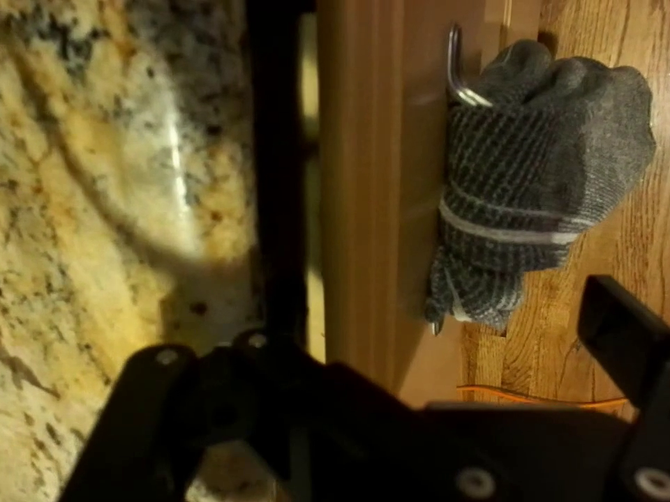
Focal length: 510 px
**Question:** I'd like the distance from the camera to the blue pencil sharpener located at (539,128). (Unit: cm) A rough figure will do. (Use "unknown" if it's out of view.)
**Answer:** unknown

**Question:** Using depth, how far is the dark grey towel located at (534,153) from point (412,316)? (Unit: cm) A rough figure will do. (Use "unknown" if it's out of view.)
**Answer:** Somewhere around 7 centimeters.

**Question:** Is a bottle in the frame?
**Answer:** no

